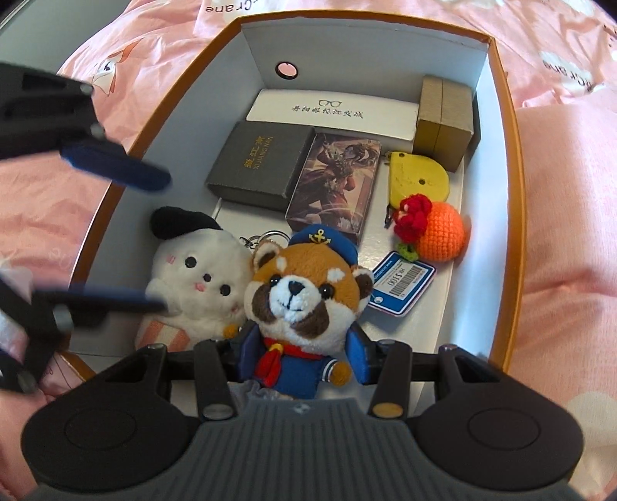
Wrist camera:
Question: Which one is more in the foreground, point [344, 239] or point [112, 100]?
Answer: Point [344, 239]

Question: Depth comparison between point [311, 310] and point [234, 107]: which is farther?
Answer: Point [234, 107]

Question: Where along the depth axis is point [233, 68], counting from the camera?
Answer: 0.21 m

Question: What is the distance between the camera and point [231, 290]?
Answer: 0.18 m

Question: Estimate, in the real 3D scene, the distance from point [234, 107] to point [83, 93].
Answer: 0.17 m

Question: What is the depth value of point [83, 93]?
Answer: 0.09 m

